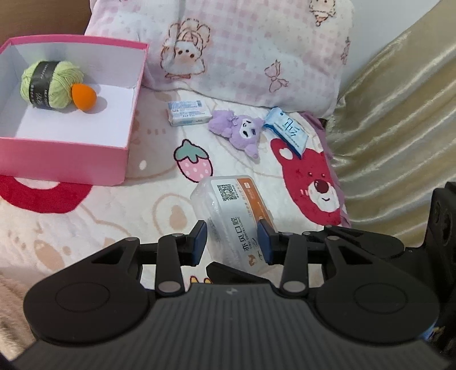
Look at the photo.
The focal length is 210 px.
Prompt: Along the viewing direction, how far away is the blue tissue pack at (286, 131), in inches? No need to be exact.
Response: 19 in.

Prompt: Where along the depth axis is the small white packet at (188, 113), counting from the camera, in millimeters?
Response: 367 mm.

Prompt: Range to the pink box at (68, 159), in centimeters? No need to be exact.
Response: 19 cm.

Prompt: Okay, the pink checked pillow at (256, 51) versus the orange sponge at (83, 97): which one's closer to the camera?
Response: The orange sponge.

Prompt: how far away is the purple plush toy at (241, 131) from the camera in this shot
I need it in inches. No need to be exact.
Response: 15 in.

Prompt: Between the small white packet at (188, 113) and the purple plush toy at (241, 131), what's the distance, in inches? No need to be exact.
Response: 4 in.

